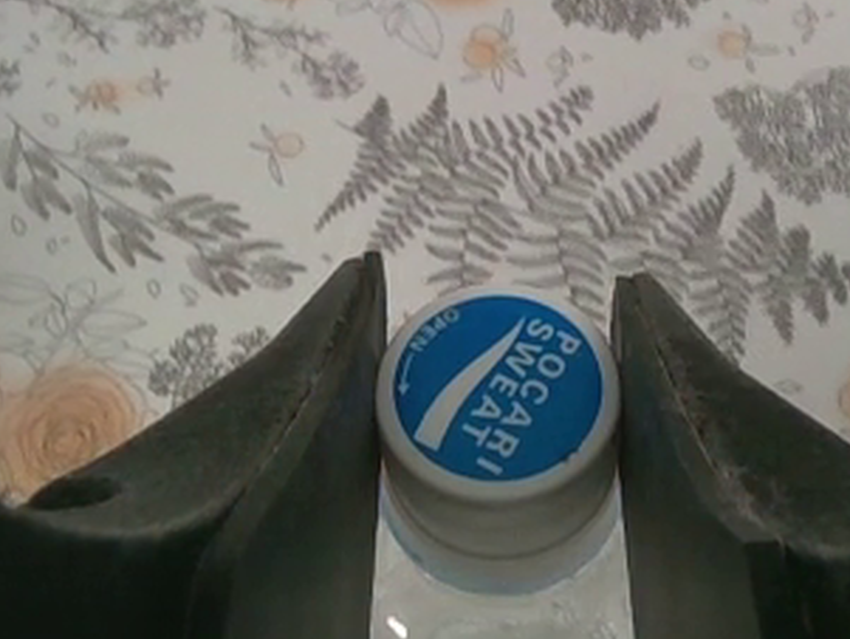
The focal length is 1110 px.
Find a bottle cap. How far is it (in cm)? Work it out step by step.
Location: (498, 391)
Endpoints: (498, 289), (498, 589)
Size in the image = 589 - 289 = 300 px
Physical size ≈ 3.5 cm
Depth = focal length · physical size / size in the image = 1110 · 3.5 / 300 = 12.9 cm
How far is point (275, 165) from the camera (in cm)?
33.5
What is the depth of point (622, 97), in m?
0.348
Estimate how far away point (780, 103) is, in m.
0.347
